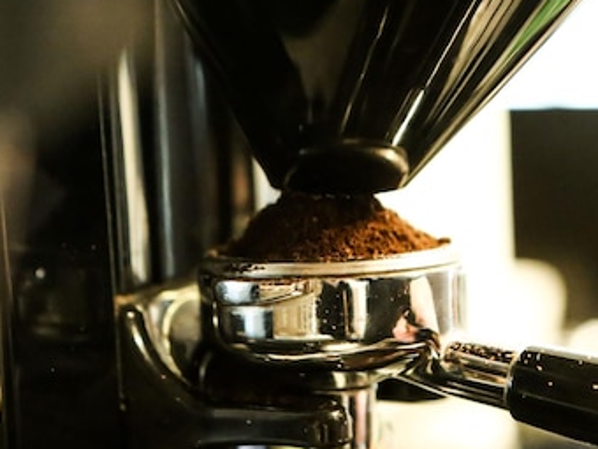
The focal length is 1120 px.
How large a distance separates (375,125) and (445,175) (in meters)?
0.51

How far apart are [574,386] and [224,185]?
0.63 ft

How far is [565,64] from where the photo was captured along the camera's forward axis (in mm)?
888

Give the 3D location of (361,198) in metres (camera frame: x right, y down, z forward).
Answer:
(0.02, -0.01, 0.42)

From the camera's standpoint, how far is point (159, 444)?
0.44 m

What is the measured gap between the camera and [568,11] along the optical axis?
1.30ft

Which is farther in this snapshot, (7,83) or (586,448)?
(586,448)

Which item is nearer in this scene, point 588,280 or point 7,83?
point 7,83

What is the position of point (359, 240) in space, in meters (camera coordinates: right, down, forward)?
(0.02, 0.01, 0.40)

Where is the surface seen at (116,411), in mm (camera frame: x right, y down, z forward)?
(-70, 72, 437)

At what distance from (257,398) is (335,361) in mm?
52

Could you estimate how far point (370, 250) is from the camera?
1.32 feet

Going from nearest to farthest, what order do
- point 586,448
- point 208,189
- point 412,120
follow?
point 412,120 → point 208,189 → point 586,448

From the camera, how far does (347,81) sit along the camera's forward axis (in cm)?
38

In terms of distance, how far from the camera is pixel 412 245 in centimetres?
41

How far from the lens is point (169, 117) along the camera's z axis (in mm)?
457

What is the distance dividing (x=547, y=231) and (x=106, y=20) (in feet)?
1.82

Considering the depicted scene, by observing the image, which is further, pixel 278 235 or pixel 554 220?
pixel 554 220

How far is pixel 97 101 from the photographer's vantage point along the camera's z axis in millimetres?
425

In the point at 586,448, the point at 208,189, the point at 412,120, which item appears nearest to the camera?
the point at 412,120

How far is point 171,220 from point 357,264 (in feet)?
0.34

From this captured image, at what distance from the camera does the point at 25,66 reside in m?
0.41

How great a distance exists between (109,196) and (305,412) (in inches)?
4.3
